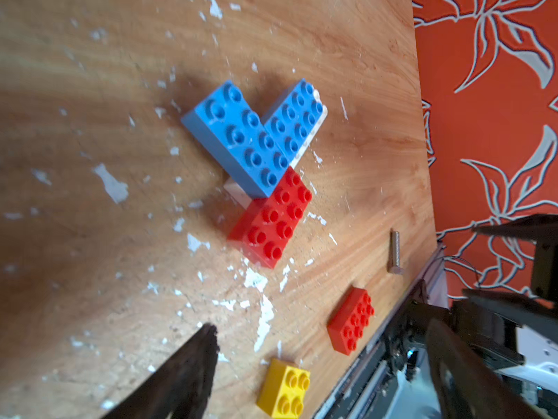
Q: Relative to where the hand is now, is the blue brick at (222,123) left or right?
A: left
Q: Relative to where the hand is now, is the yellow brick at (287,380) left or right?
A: left
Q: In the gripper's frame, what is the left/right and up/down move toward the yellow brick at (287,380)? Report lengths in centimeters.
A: left by 2.0 cm, down by 10.6 cm
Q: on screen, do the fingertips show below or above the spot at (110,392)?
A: above
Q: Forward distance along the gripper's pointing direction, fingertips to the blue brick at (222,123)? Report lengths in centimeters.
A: 7.4 cm
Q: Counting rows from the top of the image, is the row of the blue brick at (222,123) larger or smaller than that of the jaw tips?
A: smaller
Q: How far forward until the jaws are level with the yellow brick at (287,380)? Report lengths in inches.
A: 1.6 in
